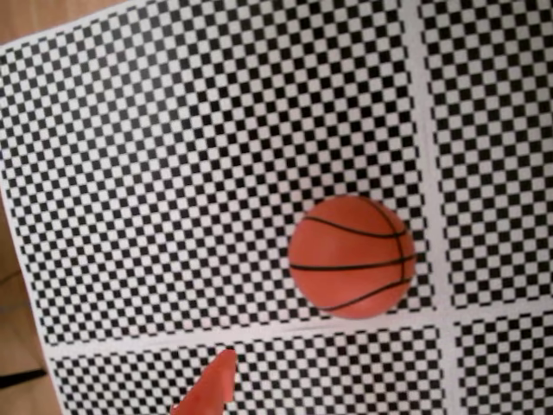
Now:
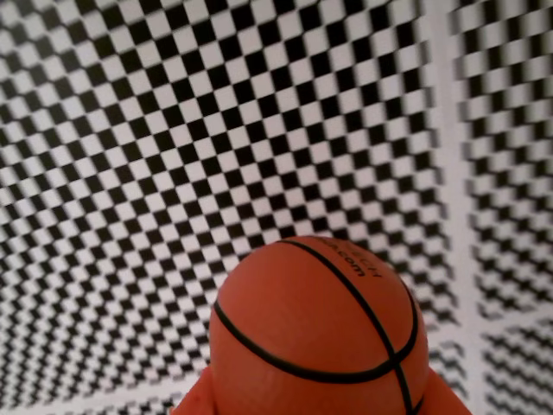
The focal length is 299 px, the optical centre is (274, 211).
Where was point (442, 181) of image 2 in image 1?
[425, 203]
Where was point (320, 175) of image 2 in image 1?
[348, 188]
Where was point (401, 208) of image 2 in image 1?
[398, 218]
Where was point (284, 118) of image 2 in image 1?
[330, 150]
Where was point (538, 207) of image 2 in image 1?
[490, 230]
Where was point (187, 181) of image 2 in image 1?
[263, 181]
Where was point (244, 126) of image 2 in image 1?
[305, 152]
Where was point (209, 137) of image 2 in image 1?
[282, 156]
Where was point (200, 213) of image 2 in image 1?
[266, 203]
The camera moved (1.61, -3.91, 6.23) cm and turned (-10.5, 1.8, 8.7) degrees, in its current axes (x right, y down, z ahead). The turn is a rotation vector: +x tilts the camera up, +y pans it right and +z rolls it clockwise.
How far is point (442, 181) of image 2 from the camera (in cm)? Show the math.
Match in image 1: (425, 203)
Lens distortion: small
With the camera's turn undone = (425, 203) rotated by (10.5, -1.8, -8.7) degrees = (410, 125)
Shift in y = 125 - 181 = -56 px
Pixels from centre = 125 - 211 = -86 px
Depth = (focal length * move down - pixels from centre * move ahead) / shift = (299 * (-3.91) - (-86) * 6.23) / (-56) = (-1169.09 - (-535.78)) / (-56) = -633.31 / (-56) = 11.3 cm
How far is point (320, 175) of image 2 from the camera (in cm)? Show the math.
Match in image 1: (348, 188)
Lens distortion: small
With the camera's turn undone = (348, 188) rotated by (10.5, -1.8, -8.7) degrees = (332, 121)
Shift in y = 121 - 175 = -54 px
Pixels from centre = 121 - 211 = -90 px
Depth = (focal length * move down - pixels from centre * move ahead) / shift = (299 * (-3.91) - (-90) * 6.23) / (-54) = (-1169.09 - (-560.7)) / (-54) = -608.39 / (-54) = 11.3 cm
